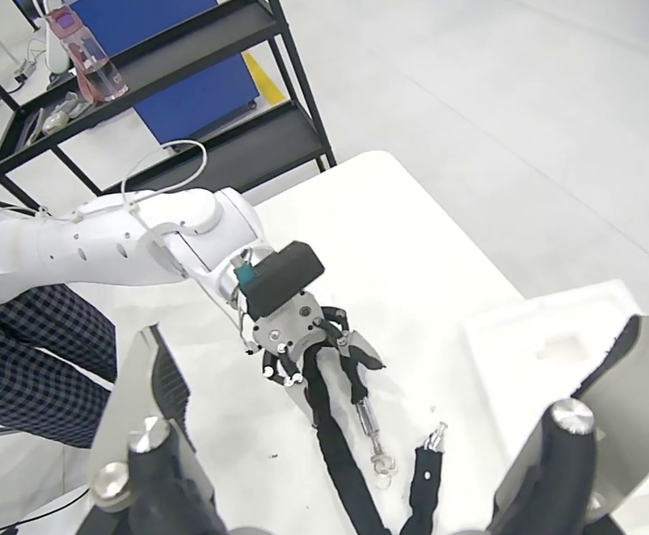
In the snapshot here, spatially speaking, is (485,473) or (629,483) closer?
(629,483)

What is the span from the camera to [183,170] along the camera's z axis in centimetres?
135.7

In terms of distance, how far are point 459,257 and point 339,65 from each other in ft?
6.787

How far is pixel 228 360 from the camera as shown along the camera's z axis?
0.599m

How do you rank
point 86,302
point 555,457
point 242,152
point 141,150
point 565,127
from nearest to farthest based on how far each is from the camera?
point 555,457 → point 86,302 → point 242,152 → point 565,127 → point 141,150

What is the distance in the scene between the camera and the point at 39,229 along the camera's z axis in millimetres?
452

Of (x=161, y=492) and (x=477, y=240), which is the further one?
(x=477, y=240)

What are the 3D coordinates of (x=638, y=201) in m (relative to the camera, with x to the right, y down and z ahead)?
(1.058, -0.233, 1.196)

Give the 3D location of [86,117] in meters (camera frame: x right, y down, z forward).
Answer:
(-0.537, -0.335, 0.958)

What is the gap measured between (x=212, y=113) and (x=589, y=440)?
2.353 meters

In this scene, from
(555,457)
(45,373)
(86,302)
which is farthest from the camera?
(86,302)

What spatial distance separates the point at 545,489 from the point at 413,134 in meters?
1.838

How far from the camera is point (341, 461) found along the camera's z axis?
42.6cm

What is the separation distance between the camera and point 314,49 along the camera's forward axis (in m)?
2.521

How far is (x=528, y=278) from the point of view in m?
1.169

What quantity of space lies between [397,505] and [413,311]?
251 mm

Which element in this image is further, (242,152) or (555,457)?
(242,152)

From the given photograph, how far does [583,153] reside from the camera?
1.392 meters

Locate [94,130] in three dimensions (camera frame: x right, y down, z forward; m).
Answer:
(-1.450, -0.854, 2.675)

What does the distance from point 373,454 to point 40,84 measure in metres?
4.117

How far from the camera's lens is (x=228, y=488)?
0.477 m

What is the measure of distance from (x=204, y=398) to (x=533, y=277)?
1032 mm

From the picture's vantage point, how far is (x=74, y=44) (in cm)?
94.6
